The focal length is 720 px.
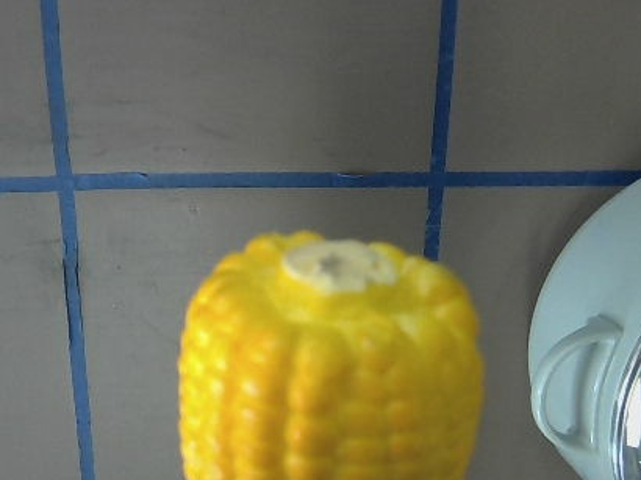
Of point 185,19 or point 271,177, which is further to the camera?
point 271,177

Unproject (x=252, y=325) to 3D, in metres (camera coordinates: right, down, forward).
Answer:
(-0.010, 0.013, 0.108)

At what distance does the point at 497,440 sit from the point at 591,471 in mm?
119

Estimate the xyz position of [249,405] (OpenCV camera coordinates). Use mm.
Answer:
(-11, 25, 106)

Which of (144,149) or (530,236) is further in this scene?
(530,236)

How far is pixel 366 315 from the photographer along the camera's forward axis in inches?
4.37

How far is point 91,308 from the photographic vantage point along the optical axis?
478mm

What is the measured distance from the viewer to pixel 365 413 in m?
0.10

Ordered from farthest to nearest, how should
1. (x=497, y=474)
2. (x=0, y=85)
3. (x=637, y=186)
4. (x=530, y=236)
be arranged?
(x=497, y=474), (x=530, y=236), (x=637, y=186), (x=0, y=85)

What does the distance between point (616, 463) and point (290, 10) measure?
1.031 feet

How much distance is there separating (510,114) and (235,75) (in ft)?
0.57

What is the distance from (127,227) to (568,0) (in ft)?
1.01

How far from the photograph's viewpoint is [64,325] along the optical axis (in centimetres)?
47.8

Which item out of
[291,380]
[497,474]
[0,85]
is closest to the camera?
[291,380]

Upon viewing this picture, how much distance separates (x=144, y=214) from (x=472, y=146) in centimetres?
21.6

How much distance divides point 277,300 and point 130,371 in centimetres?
40.7

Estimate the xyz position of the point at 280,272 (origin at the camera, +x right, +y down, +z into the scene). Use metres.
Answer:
(-0.006, 0.005, 0.116)

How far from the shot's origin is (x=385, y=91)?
1.520 feet

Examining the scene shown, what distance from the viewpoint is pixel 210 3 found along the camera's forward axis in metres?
0.44

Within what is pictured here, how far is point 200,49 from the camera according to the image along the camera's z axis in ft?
1.46

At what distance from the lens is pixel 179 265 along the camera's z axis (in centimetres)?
47.6

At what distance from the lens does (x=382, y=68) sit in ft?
1.51
